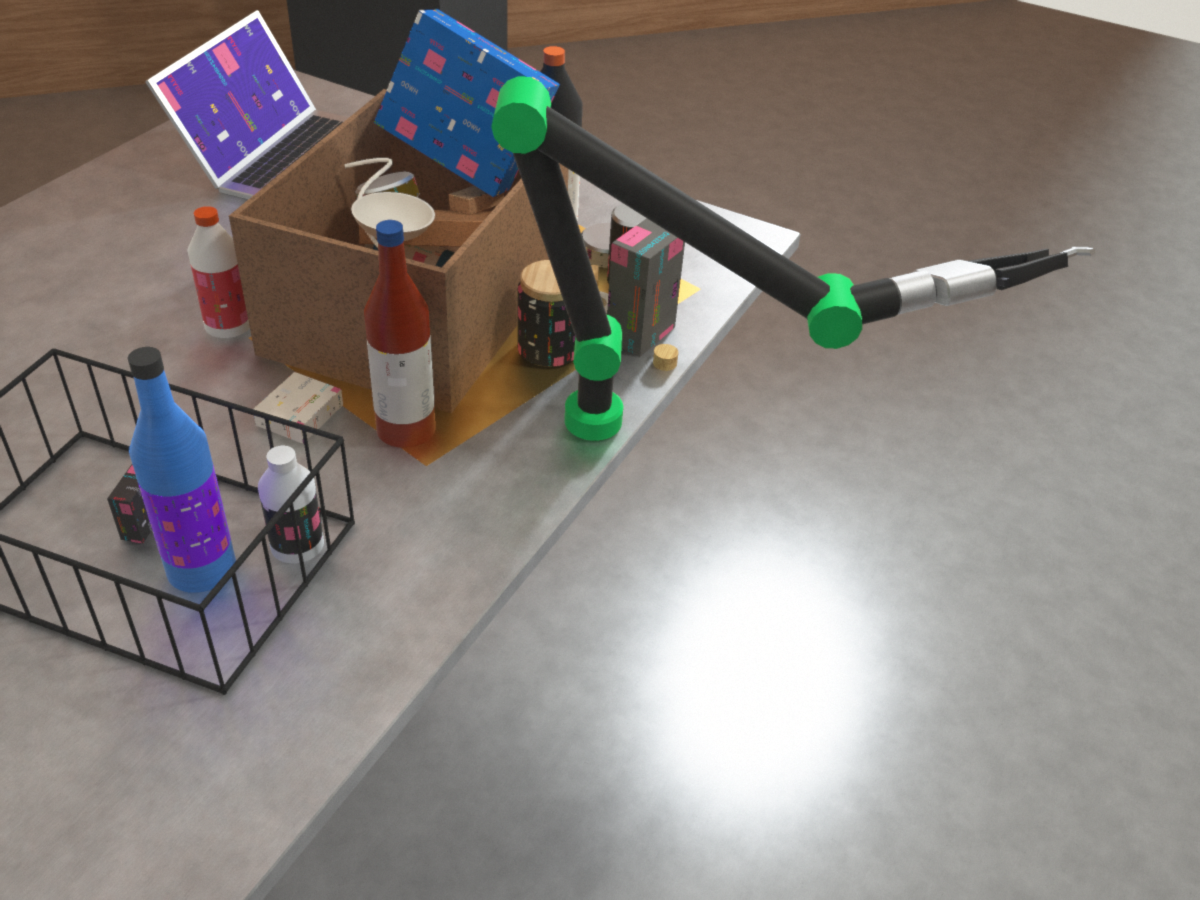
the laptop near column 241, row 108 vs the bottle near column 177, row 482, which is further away The laptop
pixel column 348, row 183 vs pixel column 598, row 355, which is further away Pixel column 348, row 183
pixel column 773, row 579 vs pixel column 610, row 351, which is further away Pixel column 773, row 579
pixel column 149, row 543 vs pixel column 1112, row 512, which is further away Pixel column 1112, row 512
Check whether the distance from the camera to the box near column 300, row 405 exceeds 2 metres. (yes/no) No
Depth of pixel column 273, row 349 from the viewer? Approx. 1.56 metres
